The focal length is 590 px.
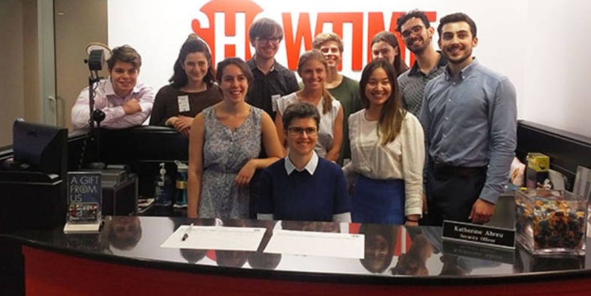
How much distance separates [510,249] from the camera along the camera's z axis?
164 centimetres

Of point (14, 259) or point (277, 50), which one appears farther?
point (277, 50)

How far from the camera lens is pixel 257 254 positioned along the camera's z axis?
1568 millimetres

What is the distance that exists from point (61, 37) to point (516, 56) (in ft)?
12.7

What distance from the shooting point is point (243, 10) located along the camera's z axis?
193 inches

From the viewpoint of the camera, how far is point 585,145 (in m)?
3.02

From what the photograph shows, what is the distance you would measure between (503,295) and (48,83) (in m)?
4.65

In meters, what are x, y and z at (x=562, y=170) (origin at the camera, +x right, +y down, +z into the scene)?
(1.50, 0.13, 3.32)

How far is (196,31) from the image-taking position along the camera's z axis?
16.2 feet

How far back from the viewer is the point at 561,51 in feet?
12.3

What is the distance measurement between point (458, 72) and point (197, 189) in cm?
134

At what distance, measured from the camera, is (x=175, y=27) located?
16.3ft

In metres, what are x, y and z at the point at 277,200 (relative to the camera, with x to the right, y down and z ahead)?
(-0.07, 0.20, 2.25)

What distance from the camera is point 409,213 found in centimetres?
258

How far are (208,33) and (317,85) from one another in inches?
89.7

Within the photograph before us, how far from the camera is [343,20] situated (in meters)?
4.87

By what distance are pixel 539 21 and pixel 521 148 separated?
96cm

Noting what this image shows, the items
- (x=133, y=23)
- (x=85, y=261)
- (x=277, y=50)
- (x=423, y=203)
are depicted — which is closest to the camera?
(x=85, y=261)

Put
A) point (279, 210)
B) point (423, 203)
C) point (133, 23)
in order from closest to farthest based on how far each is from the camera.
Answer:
point (279, 210), point (423, 203), point (133, 23)

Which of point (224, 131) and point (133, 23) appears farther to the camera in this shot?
point (133, 23)

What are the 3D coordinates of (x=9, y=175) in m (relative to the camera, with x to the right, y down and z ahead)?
(-0.91, 0.09, 1.84)

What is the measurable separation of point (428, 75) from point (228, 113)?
1241 mm

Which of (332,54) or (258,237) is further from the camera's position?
(332,54)
